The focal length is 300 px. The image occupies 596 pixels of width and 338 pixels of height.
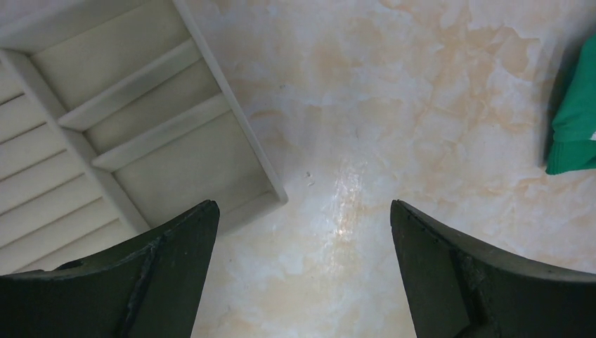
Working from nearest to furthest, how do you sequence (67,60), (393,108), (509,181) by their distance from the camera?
(67,60), (393,108), (509,181)

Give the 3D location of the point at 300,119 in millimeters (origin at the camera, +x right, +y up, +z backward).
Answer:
(-2, 31, -192)

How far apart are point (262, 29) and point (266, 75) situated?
0.085 feet

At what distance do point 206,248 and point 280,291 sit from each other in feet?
0.35

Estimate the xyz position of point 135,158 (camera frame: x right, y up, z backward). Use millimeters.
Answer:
(-97, 6, -174)

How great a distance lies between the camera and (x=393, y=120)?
20.6 centimetres

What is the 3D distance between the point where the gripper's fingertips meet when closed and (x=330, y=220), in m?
0.07

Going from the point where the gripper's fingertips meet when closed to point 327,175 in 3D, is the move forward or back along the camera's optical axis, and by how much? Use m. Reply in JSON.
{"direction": "forward", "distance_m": 0.056}

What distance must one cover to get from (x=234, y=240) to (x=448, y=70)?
0.18 m

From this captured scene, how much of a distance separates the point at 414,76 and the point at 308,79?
0.237ft

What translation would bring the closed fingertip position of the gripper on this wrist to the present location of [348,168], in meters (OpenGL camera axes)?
(0.031, 0.020, -0.058)

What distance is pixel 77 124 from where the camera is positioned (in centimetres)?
16.5

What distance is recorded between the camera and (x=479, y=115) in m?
0.22

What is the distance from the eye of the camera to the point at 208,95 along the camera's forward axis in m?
0.17

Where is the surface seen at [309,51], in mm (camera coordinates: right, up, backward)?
(4, 71, -184)

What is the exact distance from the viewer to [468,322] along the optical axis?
79 millimetres

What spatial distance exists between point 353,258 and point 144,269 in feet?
0.56

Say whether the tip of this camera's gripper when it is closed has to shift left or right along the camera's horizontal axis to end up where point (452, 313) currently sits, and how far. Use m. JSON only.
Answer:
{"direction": "right", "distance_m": 0.044}

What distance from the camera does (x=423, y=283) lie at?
0.357 feet

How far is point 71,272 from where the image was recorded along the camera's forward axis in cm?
6.4

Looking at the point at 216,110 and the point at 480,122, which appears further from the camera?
the point at 480,122

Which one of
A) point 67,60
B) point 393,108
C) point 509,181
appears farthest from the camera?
point 509,181

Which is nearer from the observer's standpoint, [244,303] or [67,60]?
[67,60]

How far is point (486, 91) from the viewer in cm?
21.6

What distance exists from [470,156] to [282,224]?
0.15m

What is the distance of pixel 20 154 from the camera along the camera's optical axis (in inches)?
6.45

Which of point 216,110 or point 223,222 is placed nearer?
point 216,110
